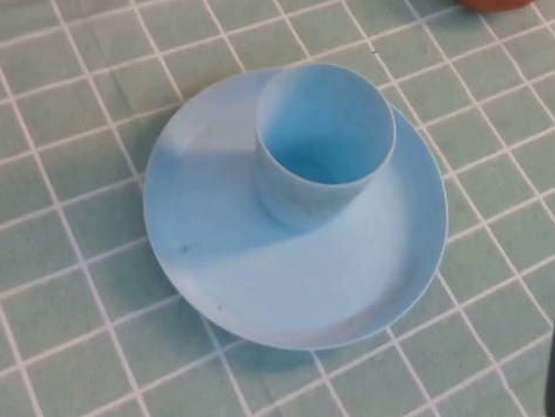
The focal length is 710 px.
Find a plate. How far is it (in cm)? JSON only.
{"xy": [372, 280], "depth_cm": 42.8}
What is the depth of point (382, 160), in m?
0.385
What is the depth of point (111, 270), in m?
0.404
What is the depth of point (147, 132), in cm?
44.6
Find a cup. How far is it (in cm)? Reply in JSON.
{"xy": [319, 140], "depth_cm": 43.3}
